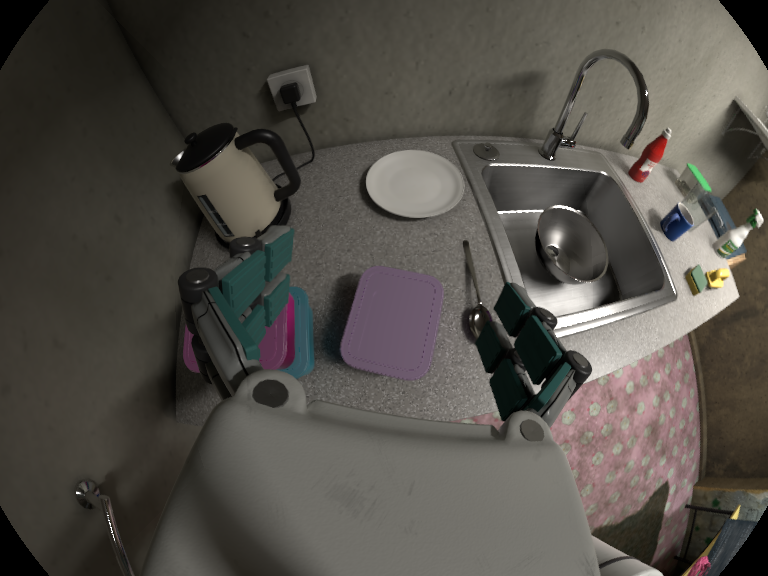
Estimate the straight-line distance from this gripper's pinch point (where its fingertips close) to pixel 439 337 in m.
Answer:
0.272

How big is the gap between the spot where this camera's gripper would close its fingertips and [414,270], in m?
0.302

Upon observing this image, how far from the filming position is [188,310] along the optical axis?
0.237 ft

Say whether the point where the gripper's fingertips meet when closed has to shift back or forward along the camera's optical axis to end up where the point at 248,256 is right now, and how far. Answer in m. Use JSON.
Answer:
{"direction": "back", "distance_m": 0.053}

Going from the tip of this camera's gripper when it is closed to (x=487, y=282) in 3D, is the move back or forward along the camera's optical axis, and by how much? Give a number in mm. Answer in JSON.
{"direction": "forward", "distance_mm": 280}

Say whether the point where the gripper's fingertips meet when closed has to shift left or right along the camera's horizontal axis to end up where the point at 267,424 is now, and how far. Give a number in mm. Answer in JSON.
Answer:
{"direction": "left", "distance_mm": 27}

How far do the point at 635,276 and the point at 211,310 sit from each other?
87.2 cm

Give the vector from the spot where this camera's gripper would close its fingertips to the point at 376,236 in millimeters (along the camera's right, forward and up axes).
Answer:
(-19, 328, 95)

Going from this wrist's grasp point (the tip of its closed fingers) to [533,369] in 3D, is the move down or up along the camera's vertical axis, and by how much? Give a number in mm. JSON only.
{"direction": "down", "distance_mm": 33}

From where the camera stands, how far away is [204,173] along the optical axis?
1.026ft

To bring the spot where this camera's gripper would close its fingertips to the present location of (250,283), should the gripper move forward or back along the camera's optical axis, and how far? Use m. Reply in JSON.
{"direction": "back", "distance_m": 0.054}

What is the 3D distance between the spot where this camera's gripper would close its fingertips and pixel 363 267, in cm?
30.9

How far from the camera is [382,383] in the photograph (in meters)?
0.377

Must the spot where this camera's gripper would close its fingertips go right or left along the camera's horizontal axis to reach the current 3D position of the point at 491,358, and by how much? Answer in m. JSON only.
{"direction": "right", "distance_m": 0.054}

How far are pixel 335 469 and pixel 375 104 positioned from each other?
0.635m

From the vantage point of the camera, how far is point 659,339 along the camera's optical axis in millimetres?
350

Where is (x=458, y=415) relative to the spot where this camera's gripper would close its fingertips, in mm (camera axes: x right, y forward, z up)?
(104, 201, -185)

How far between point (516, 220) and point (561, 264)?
179 millimetres

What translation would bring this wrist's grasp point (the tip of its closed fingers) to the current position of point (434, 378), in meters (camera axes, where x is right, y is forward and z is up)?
(0.069, 0.226, -0.132)

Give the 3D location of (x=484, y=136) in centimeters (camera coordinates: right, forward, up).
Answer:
(26.4, 58.7, 39.8)
